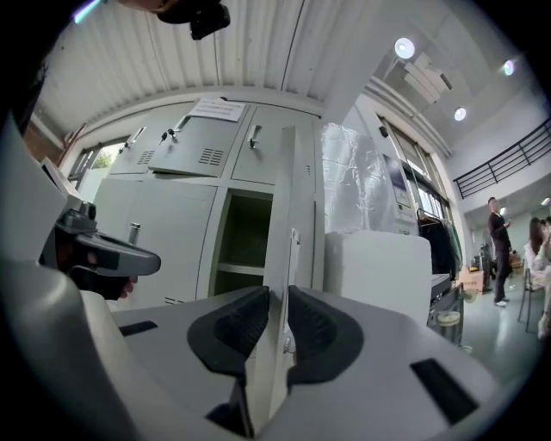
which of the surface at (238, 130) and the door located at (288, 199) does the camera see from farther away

surface at (238, 130)

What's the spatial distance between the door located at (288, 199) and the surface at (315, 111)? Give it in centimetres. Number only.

175.4

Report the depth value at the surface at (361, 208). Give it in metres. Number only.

0.468

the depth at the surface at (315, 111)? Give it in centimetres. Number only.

124.8

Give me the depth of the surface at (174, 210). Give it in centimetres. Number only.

30.2

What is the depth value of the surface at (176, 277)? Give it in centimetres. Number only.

26.5

